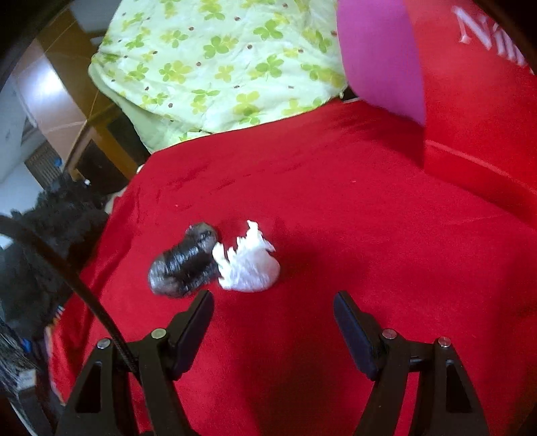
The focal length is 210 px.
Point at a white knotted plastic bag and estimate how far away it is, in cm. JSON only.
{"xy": [248, 268], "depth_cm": 17.4}
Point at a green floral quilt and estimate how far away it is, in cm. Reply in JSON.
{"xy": [189, 68], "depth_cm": 52.9}
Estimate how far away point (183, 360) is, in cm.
6.7
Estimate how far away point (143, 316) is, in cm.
26.1
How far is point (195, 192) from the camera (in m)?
0.404
